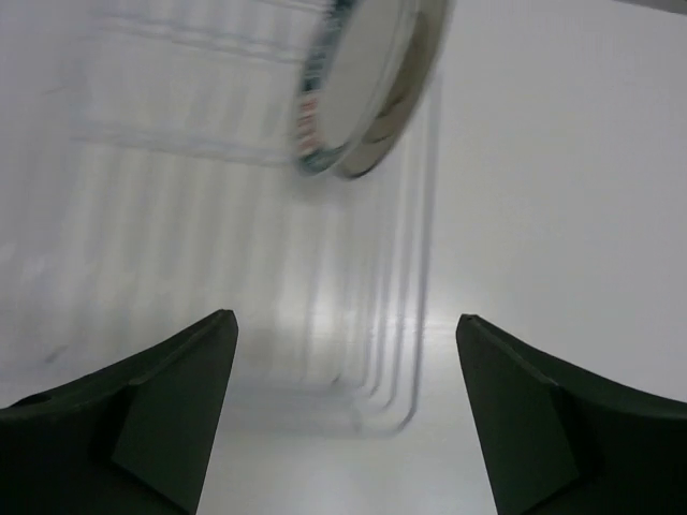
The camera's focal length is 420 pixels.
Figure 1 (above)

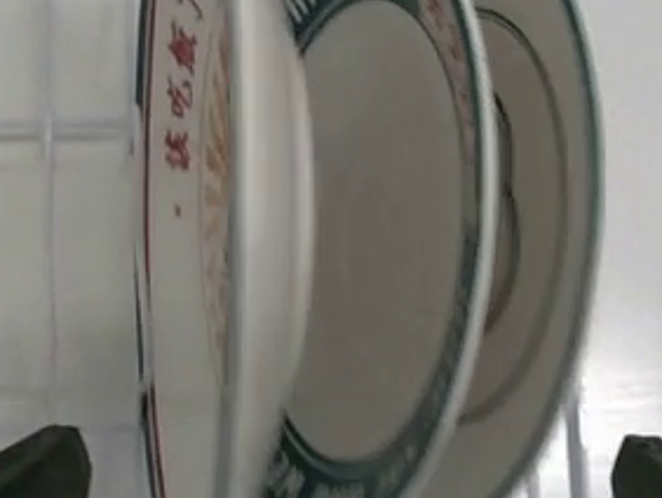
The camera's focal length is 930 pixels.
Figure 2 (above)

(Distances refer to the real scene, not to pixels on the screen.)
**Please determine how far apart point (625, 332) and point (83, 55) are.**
24.1 cm

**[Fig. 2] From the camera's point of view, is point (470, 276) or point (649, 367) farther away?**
point (649, 367)

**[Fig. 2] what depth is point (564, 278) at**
19.1 cm

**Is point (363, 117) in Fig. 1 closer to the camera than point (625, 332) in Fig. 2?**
yes

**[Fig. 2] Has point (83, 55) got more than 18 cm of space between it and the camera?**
yes

